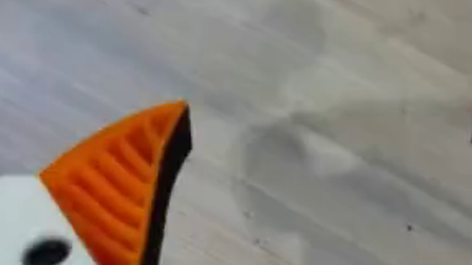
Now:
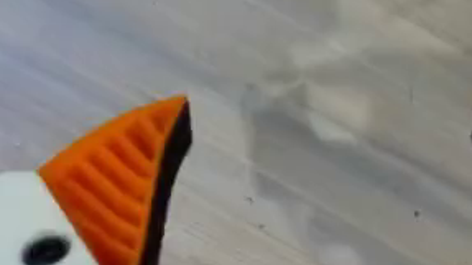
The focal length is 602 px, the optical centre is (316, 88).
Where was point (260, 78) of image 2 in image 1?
[257, 95]
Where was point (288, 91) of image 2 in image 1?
[283, 107]
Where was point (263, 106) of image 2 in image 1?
[259, 122]
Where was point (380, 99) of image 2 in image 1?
[373, 115]
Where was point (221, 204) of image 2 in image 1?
[217, 220]
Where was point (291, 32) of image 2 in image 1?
[287, 50]
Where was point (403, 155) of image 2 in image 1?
[396, 170]
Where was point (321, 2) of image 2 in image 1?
[316, 22]
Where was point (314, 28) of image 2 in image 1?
[309, 47]
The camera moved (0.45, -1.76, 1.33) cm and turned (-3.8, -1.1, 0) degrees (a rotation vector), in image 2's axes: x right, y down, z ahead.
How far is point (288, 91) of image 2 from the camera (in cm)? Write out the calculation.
Same point in image 1: (283, 107)
Lens distortion: small
Corrected for the turn = (283, 107) rotated by (3.8, 1.1, 0) degrees = (295, 67)
Shift in y = 67 − 91 = -24 px
Pixels from centre = 67 − 88 = -21 px
Depth = (focal length × move down − pixels from centre × move ahead) / shift = (602 × (-1.76) − (-21) × 1.33) / (-24) = (-1059.52 − (-27.93)) / (-24) = -1031.59 / (-24) = 43.0 cm
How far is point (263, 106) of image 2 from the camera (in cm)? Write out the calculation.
Same point in image 1: (259, 122)
Lens distortion: small
Corrected for the turn = (259, 122) rotated by (3.8, 1.1, 0) degrees = (271, 82)
Shift in y = 82 − 106 = -24 px
Pixels from centre = 82 − 88 = -6 px
Depth = (focal length × move down − pixels from centre × move ahead) / shift = (602 × (-1.76) − (-6) × 1.33) / (-24) = (-1059.52 − (-7.98)) / (-24) = -1051.54 / (-24) = 43.8 cm
